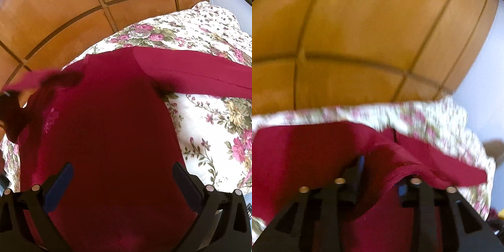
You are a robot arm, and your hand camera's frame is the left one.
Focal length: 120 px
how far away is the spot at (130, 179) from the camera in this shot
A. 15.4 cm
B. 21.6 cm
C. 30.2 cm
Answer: A. 15.4 cm
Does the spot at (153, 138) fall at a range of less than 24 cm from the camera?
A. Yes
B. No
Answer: A. Yes
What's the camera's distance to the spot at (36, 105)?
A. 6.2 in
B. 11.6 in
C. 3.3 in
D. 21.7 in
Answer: B. 11.6 in
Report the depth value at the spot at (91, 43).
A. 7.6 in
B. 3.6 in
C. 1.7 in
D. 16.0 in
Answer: D. 16.0 in
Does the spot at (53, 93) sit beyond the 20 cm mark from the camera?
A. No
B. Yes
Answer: B. Yes
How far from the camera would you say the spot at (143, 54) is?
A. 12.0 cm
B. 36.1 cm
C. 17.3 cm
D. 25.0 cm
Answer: D. 25.0 cm
